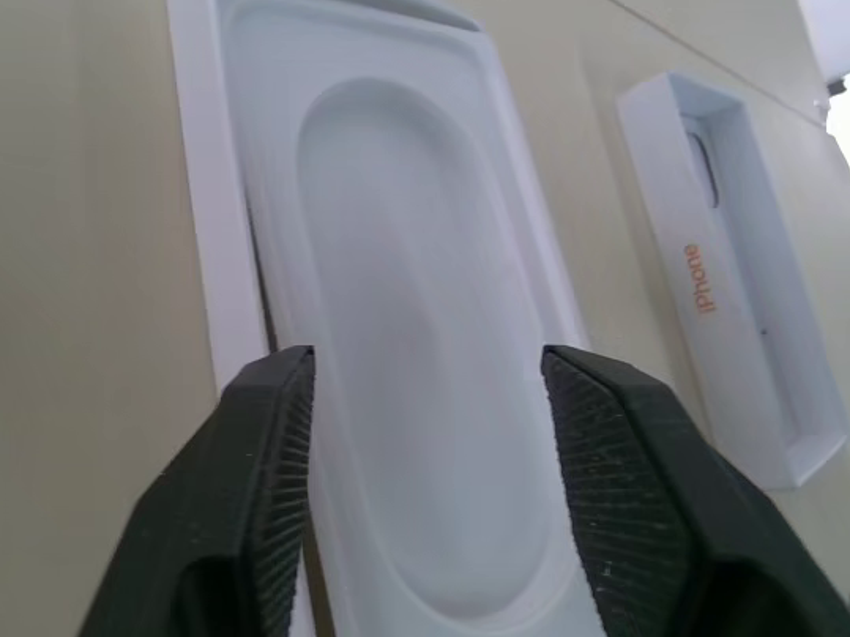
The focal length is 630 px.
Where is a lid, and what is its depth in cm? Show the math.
Pixel: (734, 311)
Edges: (670, 72), (798, 487)
Apparent span = sqrt((798 - 670)^2 + (487 - 72)^2) = 434 px
Real span: about 18.7 cm
Depth = focal length * real span / apparent span = 630 * 18.7 / 434 = 27.1 cm
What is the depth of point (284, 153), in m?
0.145
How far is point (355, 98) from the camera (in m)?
0.176
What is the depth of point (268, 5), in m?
0.156
